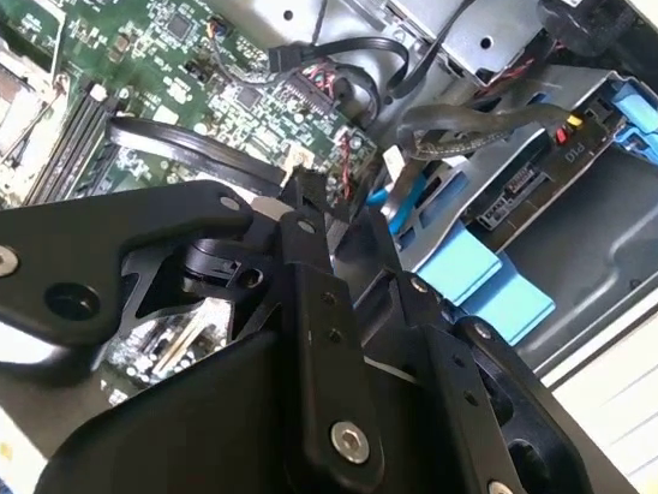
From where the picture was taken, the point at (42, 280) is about 67 millimeters away.
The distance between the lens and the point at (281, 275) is 99 millimeters.
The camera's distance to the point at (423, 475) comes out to 74 millimeters.
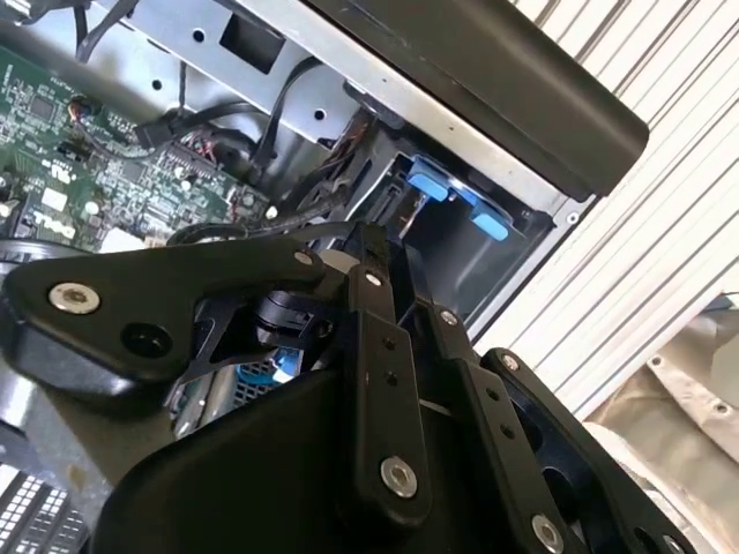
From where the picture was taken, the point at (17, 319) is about 60 millimeters away.
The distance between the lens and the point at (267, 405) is 74 millimeters.
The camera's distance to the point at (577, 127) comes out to 160 millimeters.
